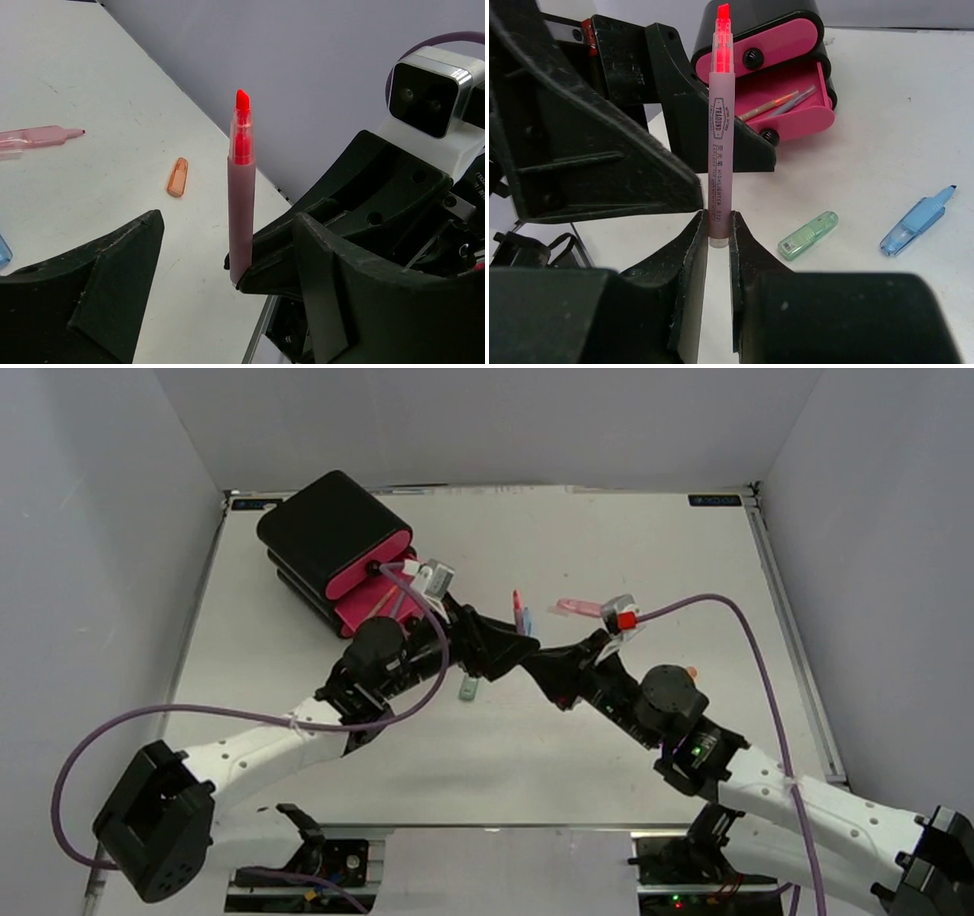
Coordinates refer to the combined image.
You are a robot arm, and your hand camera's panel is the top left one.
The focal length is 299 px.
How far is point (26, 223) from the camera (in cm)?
32.1
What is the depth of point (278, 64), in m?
0.631
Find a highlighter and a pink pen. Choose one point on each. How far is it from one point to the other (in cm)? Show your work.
Highlighter: at (242, 205), depth ≈ 12.4 cm
Pink pen: at (38, 137), depth ≈ 37.3 cm
Offset in the image plane ≈ 26.3 cm
Depth offset = 37.3 - 12.4 = 24.9 cm
Straight-line distance = √(offset in the image plane² + depth offset²) = √(26.3² + 24.9²) = 36.2 cm
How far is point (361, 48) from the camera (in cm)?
56.5
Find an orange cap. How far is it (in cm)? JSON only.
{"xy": [176, 177], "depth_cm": 49.3}
